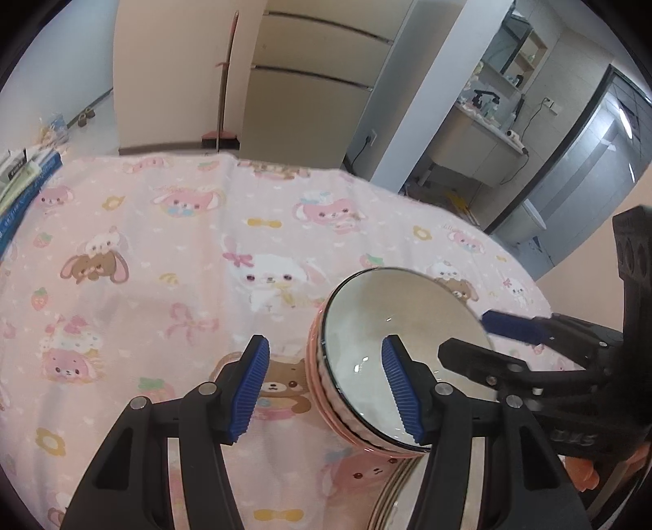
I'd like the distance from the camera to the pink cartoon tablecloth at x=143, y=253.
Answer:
7.4 in
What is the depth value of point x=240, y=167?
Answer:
11.4 in
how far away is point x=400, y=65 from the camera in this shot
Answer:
38.7 in
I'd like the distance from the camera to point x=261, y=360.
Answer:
4.1 in
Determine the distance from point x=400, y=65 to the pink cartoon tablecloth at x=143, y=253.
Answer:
59.6 in
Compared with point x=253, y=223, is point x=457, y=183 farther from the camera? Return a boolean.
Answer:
True
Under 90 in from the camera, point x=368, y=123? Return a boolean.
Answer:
True
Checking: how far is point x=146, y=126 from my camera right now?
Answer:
42.1 in
